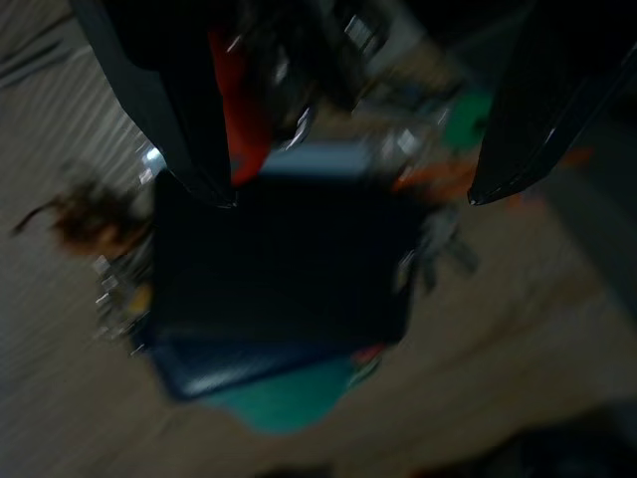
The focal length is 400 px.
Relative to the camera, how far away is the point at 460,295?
0.24 m

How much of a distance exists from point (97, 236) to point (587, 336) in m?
0.33

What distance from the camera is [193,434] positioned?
14.86 inches

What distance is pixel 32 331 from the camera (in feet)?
0.82

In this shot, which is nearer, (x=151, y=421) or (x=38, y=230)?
(x=38, y=230)

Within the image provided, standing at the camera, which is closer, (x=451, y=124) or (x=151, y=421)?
(x=451, y=124)

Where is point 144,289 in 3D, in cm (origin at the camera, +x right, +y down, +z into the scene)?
(-8.6, 2.1, 19.3)

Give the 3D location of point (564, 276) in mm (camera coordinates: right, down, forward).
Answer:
(148, 18, 237)

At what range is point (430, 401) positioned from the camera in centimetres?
34.8

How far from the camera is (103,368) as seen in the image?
28.7 cm

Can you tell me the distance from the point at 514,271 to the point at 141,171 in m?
0.21

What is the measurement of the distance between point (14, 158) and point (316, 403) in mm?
194

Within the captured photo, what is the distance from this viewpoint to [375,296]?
18.8cm

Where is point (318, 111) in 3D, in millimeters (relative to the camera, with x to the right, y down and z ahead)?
(-1, -54, 157)

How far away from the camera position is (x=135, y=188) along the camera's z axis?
0.591ft

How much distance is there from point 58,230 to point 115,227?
2.9 cm

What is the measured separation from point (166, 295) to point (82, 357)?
0.14m

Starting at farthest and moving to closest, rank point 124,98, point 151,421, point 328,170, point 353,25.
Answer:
point 151,421
point 328,170
point 353,25
point 124,98

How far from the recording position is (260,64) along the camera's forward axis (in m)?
0.14

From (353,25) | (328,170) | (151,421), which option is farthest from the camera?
(151,421)

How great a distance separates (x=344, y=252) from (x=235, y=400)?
0.11m

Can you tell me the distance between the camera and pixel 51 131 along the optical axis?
6.27 inches

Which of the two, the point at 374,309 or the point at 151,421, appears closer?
the point at 374,309
